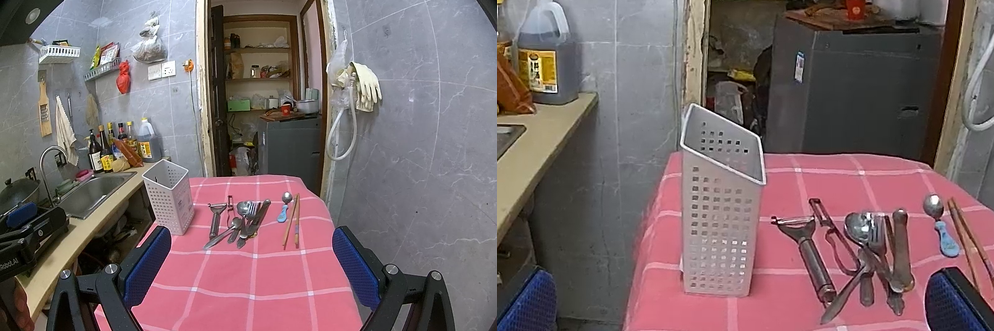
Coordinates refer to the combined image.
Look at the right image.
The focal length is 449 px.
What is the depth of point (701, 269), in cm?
42.9
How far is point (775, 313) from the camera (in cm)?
41.9
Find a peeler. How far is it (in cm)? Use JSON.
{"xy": [810, 254], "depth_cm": 50.0}
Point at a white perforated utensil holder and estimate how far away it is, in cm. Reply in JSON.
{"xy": [721, 218], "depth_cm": 40.4}
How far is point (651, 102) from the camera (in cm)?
102.5
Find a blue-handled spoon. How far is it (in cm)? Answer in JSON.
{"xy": [942, 229], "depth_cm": 54.5}
